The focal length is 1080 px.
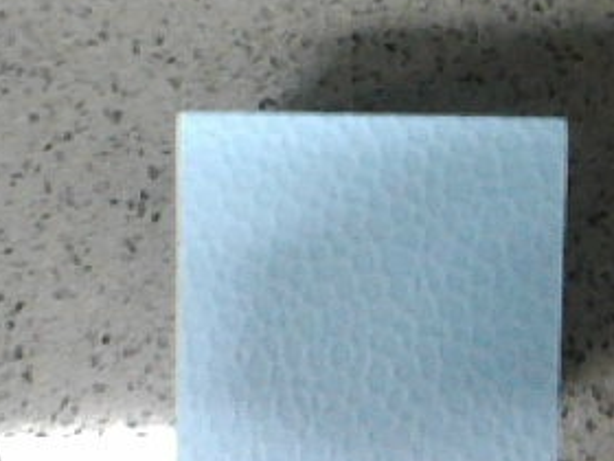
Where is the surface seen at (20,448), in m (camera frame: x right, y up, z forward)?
(-0.062, -0.048, 0.242)

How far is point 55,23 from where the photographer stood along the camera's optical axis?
23.6 centimetres

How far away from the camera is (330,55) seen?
8.92 inches

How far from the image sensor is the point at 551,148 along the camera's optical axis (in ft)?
0.536

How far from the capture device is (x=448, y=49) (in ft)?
0.730

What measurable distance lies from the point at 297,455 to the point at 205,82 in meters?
0.092

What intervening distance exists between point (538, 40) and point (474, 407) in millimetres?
87

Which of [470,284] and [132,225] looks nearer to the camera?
[470,284]

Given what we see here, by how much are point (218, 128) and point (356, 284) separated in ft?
0.108

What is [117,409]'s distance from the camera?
23.8cm

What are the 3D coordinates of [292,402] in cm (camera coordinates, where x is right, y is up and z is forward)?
(-0.2, -2.7, 17.1)

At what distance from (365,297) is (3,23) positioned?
11.6cm

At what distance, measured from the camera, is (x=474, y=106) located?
0.729 feet

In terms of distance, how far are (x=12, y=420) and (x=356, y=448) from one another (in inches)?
4.02

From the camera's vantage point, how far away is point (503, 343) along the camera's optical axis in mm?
165

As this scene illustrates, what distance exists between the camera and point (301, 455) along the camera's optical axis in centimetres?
17.1

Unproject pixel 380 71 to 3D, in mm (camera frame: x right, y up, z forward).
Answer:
(15, 33, 225)

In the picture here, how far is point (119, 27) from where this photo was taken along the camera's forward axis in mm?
234

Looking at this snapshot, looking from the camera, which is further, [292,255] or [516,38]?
[516,38]

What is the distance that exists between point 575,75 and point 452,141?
0.064 meters
